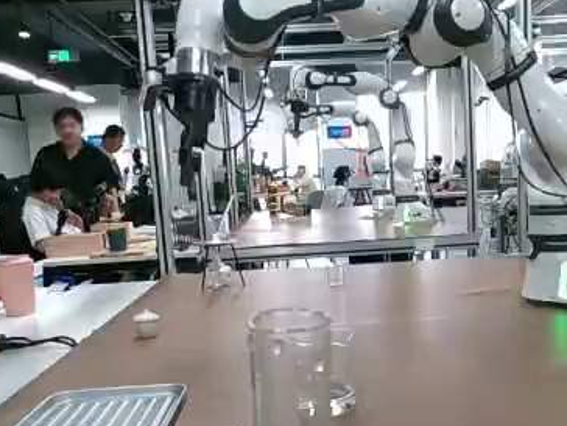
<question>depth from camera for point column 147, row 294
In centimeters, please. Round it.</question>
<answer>168 cm</answer>
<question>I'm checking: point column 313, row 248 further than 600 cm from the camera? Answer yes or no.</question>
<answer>no</answer>
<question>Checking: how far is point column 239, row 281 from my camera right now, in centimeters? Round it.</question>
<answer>176 cm</answer>
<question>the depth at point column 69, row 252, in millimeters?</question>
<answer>2788 mm</answer>
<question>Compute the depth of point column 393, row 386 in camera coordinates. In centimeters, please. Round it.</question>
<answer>82 cm</answer>
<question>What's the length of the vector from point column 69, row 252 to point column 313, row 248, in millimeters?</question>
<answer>1112 mm</answer>
